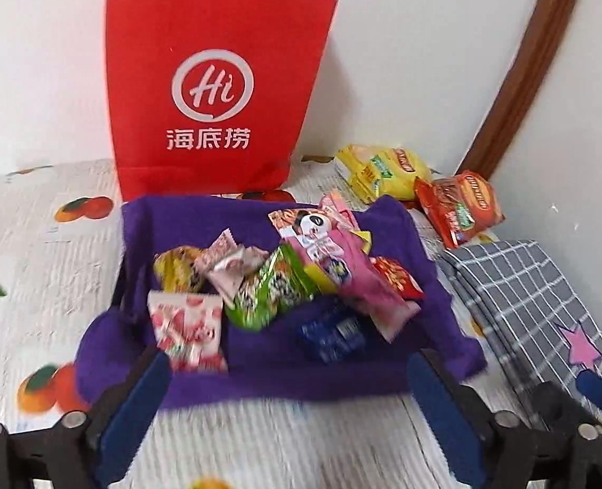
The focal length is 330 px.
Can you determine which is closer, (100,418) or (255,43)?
(100,418)

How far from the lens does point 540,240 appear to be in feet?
1.763

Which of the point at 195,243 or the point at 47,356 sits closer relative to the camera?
the point at 47,356

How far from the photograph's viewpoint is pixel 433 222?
0.460m

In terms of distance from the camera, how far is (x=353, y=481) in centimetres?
20.5

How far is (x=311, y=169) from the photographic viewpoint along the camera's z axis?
1.685ft

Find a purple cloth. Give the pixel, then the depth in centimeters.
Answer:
(190,224), 34.1 centimeters

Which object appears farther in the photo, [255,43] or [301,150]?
[301,150]

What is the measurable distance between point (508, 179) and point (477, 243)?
257 mm

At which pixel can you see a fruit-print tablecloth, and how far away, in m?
(296, 451), 0.217 m

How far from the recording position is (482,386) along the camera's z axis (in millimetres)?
294

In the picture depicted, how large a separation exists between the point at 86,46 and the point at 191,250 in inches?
12.38

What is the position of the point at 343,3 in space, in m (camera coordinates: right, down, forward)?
(0.062, -0.335, 0.359)

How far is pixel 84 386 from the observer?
192 mm

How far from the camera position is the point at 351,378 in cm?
23.9

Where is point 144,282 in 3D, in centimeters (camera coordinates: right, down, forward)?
(-14.7, 3.5, 28.0)

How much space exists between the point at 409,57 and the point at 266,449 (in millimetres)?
560

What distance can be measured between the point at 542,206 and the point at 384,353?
1.670 feet

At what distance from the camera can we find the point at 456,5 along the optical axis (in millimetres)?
381
